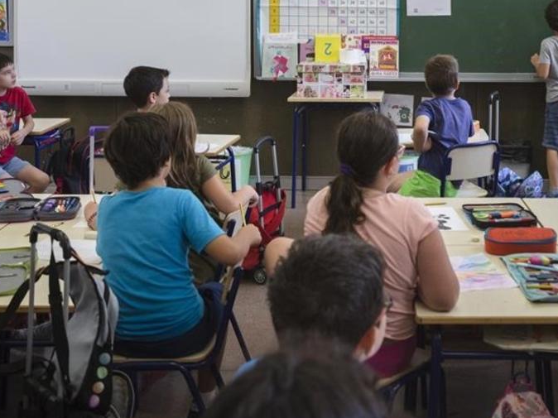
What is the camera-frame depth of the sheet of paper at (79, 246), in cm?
287.7
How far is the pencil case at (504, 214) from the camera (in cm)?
314.6
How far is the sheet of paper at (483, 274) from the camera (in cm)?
257.6
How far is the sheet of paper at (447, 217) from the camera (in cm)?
320.1
